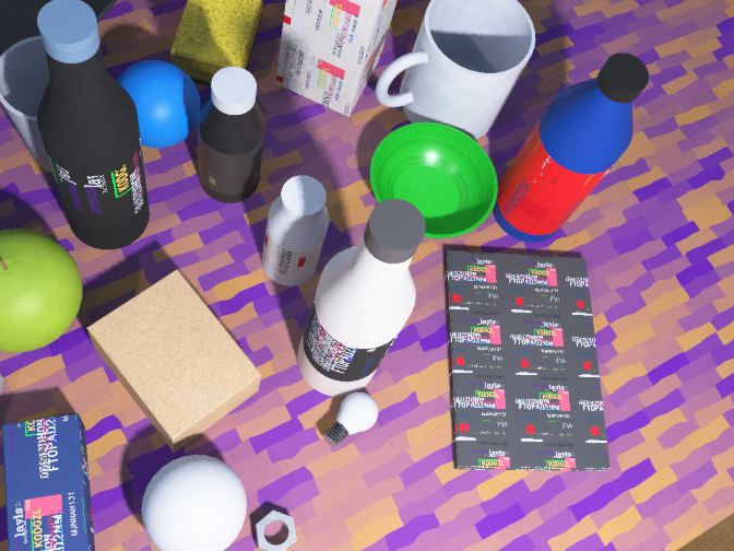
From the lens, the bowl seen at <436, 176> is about 74.4 centimetres away.
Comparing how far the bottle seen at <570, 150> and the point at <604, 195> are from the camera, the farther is the point at <604, 195>.
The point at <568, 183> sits 64.6 centimetres from the camera.
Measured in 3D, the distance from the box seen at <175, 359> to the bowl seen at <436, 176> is 27.0 centimetres.
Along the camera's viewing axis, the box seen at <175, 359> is 60.8 centimetres out.
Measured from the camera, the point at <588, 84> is 59.9 centimetres away.
